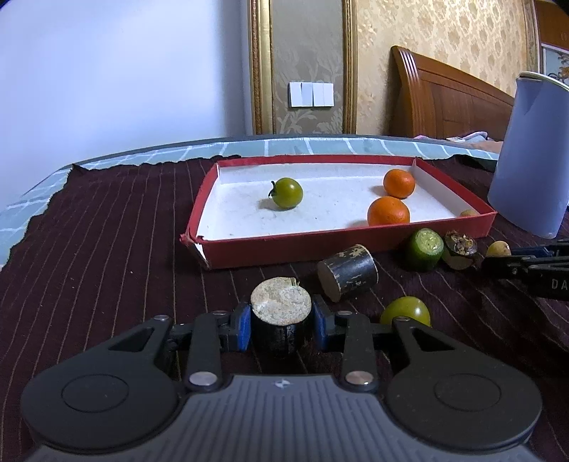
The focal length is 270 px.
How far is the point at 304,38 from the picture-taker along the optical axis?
73.0cm

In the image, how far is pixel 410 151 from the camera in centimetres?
54.2

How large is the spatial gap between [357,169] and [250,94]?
1.912 ft

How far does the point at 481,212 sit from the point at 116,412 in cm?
35.8

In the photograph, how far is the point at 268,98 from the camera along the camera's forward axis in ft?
2.60

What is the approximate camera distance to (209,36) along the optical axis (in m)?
0.70

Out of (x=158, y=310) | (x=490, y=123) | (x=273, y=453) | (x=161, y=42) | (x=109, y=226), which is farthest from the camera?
(x=490, y=123)

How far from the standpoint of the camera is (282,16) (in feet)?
2.18

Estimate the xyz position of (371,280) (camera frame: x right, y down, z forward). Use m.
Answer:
(0.064, 0.031, 0.182)

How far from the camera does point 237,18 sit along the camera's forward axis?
684mm

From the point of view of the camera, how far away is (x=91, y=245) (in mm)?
252

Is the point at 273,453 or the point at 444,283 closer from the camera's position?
the point at 273,453

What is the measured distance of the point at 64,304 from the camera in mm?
175

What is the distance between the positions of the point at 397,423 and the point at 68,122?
3.589 feet

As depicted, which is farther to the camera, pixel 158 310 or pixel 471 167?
pixel 471 167

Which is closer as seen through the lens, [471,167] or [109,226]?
[109,226]

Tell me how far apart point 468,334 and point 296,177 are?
297 millimetres

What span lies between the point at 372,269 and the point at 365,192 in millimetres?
183

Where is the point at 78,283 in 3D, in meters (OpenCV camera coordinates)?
(-0.197, 0.045, 0.199)

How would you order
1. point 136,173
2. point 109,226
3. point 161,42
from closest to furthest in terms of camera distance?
point 109,226
point 136,173
point 161,42

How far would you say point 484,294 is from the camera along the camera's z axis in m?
0.18

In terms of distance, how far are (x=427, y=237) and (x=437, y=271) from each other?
0.03 m

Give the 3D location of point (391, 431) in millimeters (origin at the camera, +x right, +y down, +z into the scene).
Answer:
(22, 40, 40)
